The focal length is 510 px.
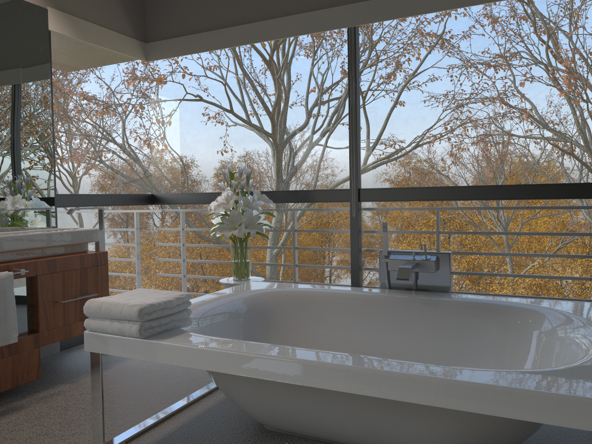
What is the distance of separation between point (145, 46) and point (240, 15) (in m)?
0.92

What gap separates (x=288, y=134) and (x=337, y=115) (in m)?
2.33

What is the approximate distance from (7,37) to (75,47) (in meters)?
6.55

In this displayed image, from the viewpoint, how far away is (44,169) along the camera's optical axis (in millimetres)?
3391

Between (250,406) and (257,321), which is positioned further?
(257,321)

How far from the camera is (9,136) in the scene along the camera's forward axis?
315cm

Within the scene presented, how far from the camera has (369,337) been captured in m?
2.68

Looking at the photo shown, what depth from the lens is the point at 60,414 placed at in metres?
2.48

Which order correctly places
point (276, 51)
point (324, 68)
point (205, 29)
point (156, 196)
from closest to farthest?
point (205, 29) → point (156, 196) → point (324, 68) → point (276, 51)

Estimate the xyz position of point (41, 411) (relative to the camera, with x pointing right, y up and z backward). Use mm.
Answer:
(-1246, -957, -2515)

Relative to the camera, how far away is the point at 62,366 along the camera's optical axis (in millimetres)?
3208

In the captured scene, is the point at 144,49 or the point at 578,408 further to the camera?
the point at 144,49

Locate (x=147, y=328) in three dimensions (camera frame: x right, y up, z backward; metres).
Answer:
(-0.56, -0.42, -1.95)

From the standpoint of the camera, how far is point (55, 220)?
11.4ft

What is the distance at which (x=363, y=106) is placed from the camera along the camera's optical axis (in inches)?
594

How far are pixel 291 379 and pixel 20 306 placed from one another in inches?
72.9

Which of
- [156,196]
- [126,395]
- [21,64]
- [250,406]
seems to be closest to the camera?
[250,406]

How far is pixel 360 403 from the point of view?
1829mm

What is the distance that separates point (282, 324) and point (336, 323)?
0.30 metres

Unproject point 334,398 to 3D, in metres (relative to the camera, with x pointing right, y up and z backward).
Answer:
(0.14, -0.66, -1.87)

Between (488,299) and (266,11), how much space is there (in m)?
2.56

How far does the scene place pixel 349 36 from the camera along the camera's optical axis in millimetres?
3502

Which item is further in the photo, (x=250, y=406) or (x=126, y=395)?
(x=126, y=395)
